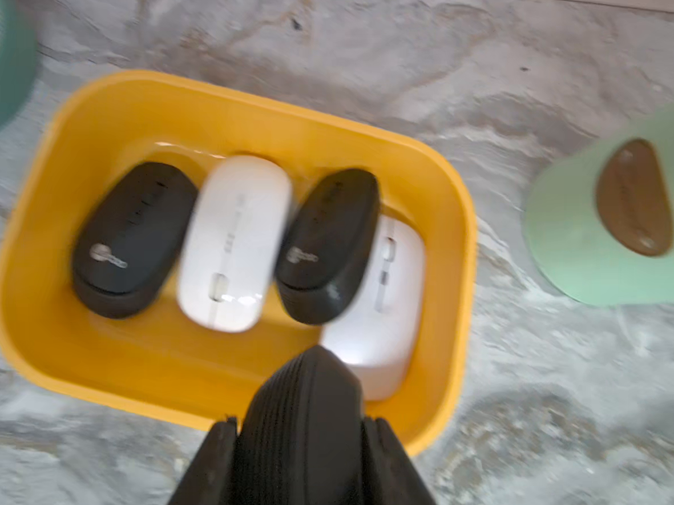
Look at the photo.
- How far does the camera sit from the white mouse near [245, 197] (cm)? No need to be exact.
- Around 24 cm
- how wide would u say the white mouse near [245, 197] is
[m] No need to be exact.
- Around 0.06 m
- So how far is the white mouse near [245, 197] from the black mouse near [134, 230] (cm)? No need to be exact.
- Around 7 cm
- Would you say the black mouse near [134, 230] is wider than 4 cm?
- Yes
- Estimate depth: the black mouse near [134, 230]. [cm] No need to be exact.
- Around 23 cm
